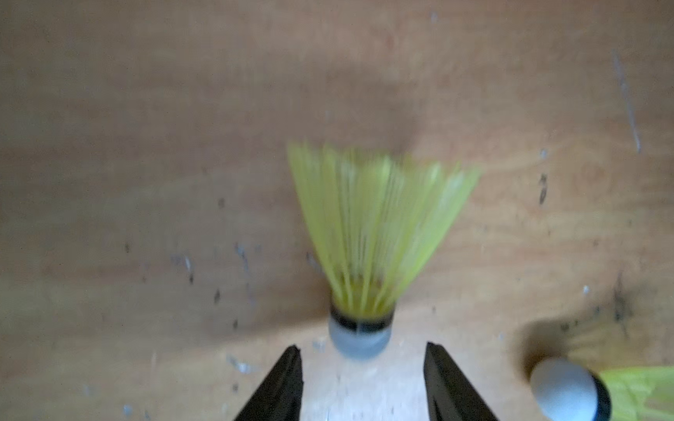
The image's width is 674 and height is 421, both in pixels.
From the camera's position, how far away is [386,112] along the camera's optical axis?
0.12 m

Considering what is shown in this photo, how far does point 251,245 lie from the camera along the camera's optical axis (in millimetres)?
116

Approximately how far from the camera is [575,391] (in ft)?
0.37

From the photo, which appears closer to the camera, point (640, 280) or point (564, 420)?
point (564, 420)

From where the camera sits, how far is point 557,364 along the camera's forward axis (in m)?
0.12

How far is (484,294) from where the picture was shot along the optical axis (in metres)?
0.13

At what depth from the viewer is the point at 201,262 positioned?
0.12m

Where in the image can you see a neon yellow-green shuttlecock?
(377, 223)

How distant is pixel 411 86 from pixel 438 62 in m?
0.02

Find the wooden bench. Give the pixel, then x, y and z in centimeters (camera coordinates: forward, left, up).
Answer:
[139,134], at (11.2, 8.0, 2.9)

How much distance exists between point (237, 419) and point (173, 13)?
0.457 feet

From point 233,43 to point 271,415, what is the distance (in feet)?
0.42

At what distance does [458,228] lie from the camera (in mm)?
124

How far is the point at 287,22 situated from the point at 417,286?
0.416ft

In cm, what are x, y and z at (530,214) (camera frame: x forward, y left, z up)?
(12.8, -10.0, -0.2)

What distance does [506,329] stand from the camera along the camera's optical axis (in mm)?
128

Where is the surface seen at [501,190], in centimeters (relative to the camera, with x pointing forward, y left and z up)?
(12.6, -8.3, 0.9)
